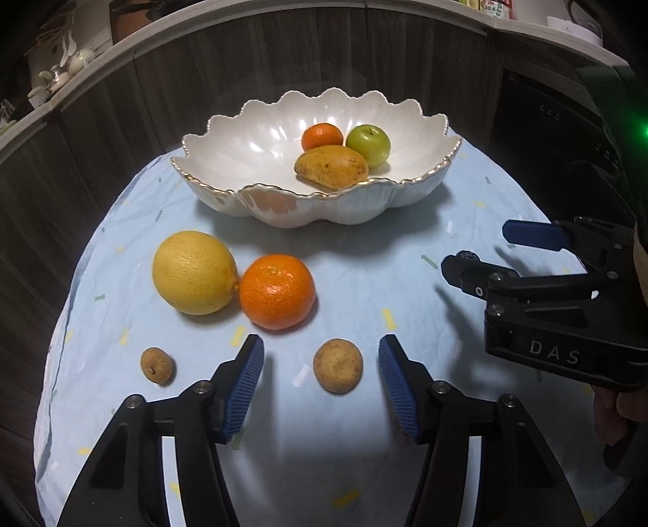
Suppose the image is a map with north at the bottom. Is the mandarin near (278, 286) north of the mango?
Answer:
yes
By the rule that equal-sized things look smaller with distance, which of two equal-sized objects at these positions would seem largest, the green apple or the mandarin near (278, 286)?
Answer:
the mandarin
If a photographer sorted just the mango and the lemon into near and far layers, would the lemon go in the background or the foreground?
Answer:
the foreground
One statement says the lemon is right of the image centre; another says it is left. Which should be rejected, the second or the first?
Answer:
the first
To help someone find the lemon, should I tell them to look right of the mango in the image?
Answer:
no
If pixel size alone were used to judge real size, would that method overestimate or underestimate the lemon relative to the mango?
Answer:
overestimate
